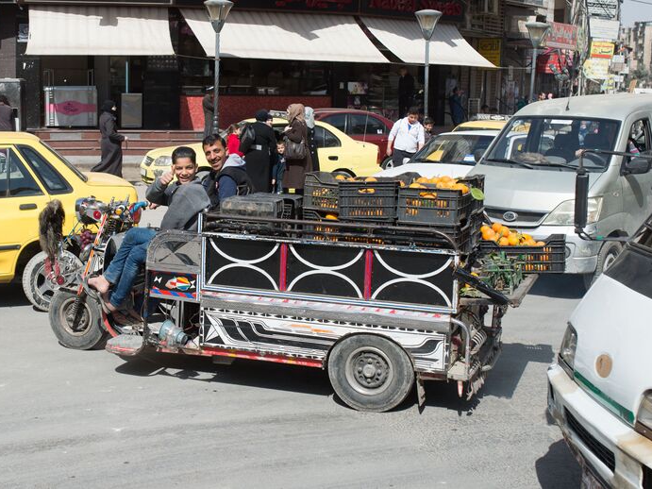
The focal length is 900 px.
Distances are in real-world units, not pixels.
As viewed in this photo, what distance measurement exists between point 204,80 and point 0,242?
16.5m

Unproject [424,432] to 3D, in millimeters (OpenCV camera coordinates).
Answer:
(633, 1215, 5835)

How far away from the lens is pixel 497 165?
35.8ft

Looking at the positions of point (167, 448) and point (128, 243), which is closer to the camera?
point (167, 448)

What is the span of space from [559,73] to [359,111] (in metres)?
28.3

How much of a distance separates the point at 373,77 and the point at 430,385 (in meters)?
22.5

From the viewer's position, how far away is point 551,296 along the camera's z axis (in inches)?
409

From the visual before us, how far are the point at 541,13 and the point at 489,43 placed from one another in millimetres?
11487

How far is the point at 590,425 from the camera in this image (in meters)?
3.97

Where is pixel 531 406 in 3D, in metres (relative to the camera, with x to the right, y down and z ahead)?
(1.46, 1.15, 6.42)

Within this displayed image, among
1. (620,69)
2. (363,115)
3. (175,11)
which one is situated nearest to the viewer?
(363,115)

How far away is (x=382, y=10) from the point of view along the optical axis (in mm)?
26915

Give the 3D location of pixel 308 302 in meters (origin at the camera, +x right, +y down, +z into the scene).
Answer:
(-0.12, 0.40, 6.18)

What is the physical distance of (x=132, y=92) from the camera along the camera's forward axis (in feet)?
78.2

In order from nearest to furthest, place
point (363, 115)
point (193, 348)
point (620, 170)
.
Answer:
1. point (193, 348)
2. point (620, 170)
3. point (363, 115)

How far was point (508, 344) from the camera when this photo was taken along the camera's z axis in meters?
8.16

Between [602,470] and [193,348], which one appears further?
[193,348]

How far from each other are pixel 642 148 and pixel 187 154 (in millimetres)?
6130

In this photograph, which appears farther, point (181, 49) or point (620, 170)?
point (181, 49)

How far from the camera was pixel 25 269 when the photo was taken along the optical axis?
8.76 metres

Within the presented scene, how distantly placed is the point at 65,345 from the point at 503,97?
114ft

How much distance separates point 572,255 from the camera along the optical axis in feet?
32.0

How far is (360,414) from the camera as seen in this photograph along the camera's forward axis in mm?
6142
